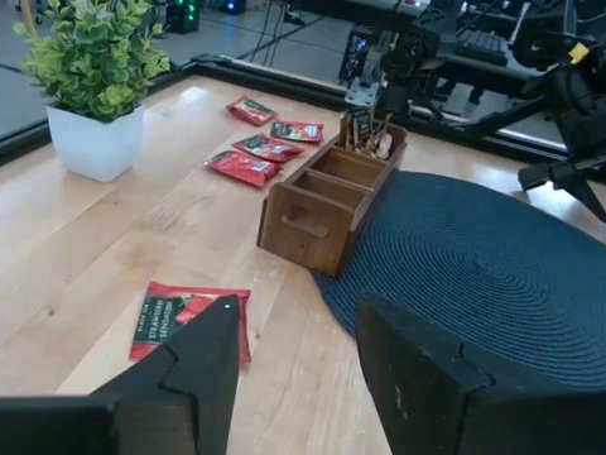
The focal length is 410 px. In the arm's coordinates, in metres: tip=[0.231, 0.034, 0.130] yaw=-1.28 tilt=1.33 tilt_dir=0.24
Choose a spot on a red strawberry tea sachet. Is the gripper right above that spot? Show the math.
Red strawberry tea sachet: at (272, 149)
Spot straight below the gripper: below the image
Gap right in the image ≈ 0.032 m
Gap up in the image ≈ 0.414 m
Image right, in the arm's axes = (cos(yaw), sin(yaw)) = (cos(-1.28), sin(-1.28)) = (0.287, -0.958)
Image up, in the arm's axes = (-sin(yaw), cos(yaw)) = (0.958, 0.287)
Move = gap right · image right + gap up · image up = 0.032 · (0.287, -0.958) + 0.414 · (0.958, 0.287) = (0.406, 0.088) m
New position = tip + move = (0.231, 0.034) + (0.406, 0.088) = (0.637, 0.122) m
Distance to move = √(0.406² + 0.088²) = 0.415 m
Lined up (within 0.02 m)? 0.415 ≥ 0.02, so no
